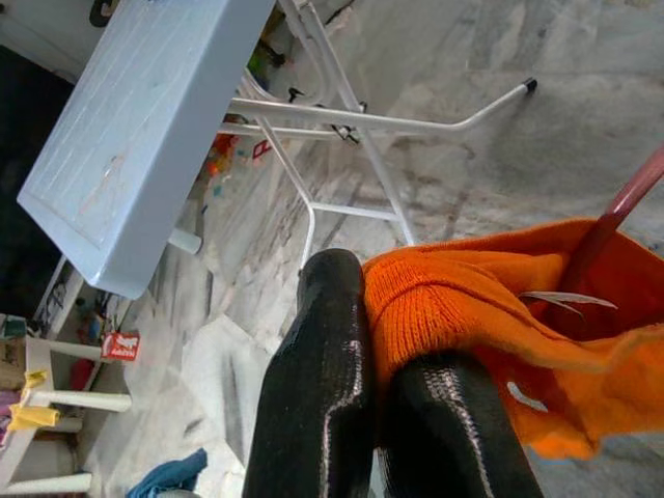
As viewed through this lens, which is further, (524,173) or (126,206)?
(524,173)

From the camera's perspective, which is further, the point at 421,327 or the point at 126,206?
the point at 126,206

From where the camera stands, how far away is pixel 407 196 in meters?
1.11

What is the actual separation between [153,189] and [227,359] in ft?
3.56

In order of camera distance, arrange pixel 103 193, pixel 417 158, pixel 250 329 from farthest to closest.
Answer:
pixel 250 329 > pixel 417 158 > pixel 103 193

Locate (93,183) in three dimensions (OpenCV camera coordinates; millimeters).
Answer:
(-286, -78, 501)

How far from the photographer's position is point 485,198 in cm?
94.6

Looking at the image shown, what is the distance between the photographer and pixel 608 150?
81.3 cm

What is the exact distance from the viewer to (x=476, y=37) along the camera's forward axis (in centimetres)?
112.6

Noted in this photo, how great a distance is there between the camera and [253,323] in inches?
52.79

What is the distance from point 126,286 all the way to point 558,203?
0.79 metres

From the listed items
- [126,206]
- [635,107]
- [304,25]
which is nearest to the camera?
[126,206]

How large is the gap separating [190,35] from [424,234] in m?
0.72

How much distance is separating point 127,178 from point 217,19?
0.17 m

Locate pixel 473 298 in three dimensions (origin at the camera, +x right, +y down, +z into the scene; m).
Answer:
(0.023, 0.008, 0.068)

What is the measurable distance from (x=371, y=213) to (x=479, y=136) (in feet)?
1.07

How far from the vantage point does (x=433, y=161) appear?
108.6 centimetres

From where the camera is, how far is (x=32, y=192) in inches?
32.29

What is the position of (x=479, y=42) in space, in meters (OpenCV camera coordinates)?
(0.386, -0.550, 1.115)

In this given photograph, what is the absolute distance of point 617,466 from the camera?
0.64 m

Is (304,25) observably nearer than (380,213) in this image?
Yes

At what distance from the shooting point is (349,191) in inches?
49.57

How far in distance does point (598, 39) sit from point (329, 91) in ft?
1.98
